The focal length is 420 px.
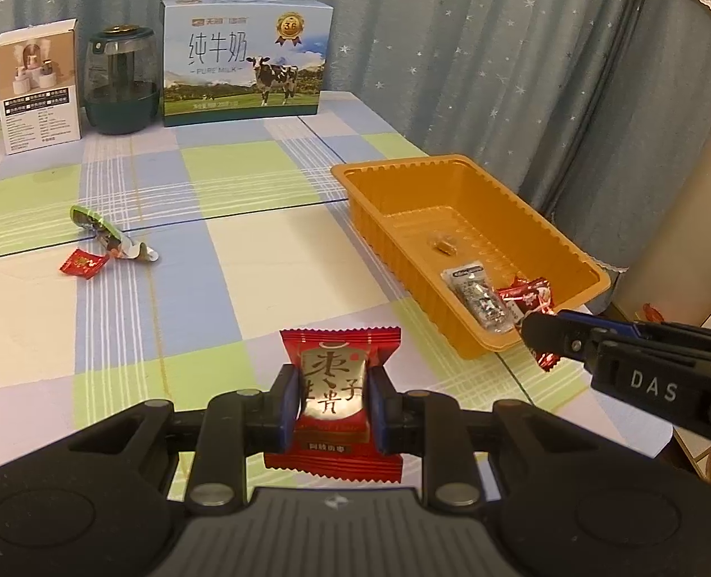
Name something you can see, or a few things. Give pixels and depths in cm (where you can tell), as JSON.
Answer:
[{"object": "dark green glass jar", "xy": [122, 79]}, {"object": "small red sweet", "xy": [82, 265], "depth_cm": 33.9}, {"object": "gold label", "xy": [334, 401], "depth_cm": 13.8}, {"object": "white product carton", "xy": [40, 92], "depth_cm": 44.0}, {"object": "checked pastel tablecloth", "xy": [189, 276], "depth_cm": 38.3}, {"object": "cow", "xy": [274, 78], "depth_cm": 62.7}]

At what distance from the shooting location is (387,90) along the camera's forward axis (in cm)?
96.8

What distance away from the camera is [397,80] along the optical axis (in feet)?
3.123

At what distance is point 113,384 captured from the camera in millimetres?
284

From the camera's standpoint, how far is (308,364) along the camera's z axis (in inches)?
5.90

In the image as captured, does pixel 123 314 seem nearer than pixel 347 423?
No

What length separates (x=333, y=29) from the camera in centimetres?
78.2

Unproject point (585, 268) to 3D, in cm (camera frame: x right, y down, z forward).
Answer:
(25.8, -2.0, 41.8)

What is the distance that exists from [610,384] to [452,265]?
34.3 cm

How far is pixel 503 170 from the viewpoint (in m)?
1.281

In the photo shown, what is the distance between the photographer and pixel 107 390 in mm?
279

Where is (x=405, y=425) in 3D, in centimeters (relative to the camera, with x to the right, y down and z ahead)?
(1.2, 3.4, 9.9)

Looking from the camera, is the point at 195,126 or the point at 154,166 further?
the point at 195,126

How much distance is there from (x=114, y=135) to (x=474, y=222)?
55.8 centimetres

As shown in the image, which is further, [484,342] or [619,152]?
[619,152]

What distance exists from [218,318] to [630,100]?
4.252 ft

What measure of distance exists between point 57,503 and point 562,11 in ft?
4.474

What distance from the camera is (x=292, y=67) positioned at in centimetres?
62.7
